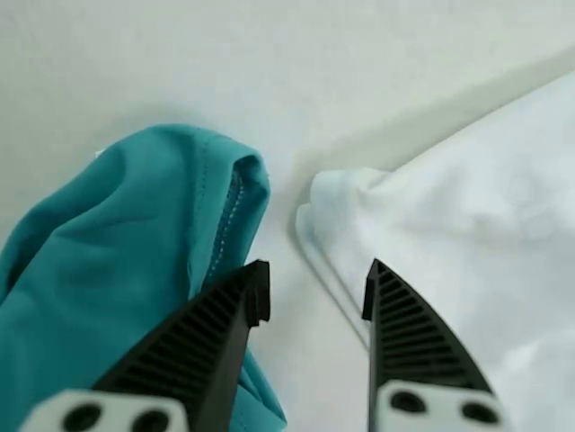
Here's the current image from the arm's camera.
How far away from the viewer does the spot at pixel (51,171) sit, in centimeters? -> approximately 14.6 centimeters
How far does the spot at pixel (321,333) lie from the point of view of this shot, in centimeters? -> approximately 17.4 centimeters
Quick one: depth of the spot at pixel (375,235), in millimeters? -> approximately 155 millimeters
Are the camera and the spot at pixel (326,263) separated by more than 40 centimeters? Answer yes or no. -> no
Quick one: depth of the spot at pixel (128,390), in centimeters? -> approximately 8.0 centimeters
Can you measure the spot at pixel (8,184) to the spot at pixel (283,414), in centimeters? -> approximately 14.9 centimeters
